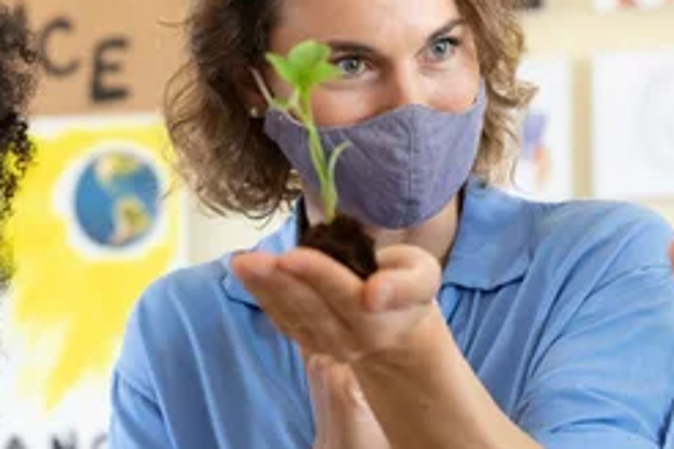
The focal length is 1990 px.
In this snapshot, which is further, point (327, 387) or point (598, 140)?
point (598, 140)

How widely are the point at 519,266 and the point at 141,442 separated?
396 mm

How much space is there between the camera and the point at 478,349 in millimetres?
1827

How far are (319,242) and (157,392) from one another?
58 centimetres

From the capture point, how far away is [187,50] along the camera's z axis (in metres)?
2.06

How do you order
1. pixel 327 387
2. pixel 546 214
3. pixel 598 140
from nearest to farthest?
1. pixel 327 387
2. pixel 546 214
3. pixel 598 140

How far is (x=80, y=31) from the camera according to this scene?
3.20m

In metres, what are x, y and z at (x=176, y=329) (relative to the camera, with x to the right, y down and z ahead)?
(-0.15, 0.10, 1.92)

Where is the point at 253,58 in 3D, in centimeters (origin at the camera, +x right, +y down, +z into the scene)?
(-8, -16, 195)

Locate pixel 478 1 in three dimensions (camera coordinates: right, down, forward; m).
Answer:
(0.13, -0.21, 1.86)

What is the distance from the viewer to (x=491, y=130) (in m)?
2.05

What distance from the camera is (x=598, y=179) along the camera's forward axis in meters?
2.92

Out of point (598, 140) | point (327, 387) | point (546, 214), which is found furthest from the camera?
point (598, 140)

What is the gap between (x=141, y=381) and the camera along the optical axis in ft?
6.29

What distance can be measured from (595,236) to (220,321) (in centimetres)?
37

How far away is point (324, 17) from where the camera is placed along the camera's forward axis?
1779 mm

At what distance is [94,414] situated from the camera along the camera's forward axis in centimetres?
313

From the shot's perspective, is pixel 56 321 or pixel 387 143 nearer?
pixel 387 143

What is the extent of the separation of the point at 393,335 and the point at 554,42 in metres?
1.66

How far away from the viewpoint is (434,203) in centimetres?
177

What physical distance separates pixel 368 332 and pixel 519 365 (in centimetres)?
48

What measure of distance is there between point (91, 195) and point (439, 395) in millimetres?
1808
